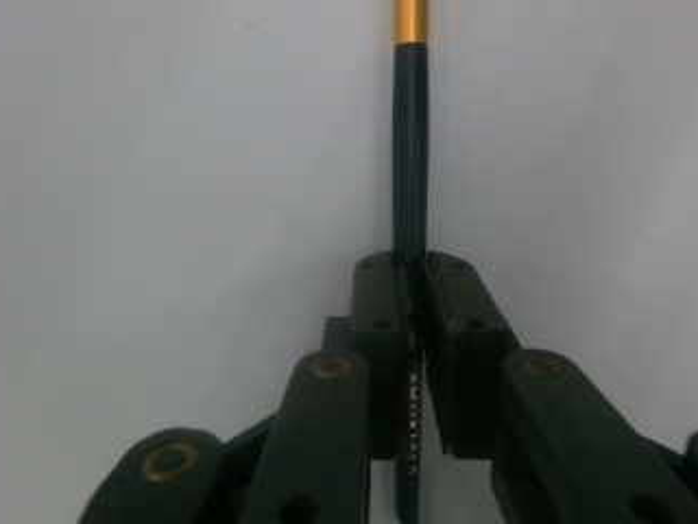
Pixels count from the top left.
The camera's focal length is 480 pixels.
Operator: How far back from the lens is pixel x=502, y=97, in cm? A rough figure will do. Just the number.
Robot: 11
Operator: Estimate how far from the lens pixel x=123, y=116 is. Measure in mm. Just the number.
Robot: 106
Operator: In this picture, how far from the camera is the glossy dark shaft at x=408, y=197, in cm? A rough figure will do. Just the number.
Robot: 10
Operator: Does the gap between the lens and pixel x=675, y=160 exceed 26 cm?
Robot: No
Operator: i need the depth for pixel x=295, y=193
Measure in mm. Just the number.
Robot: 108
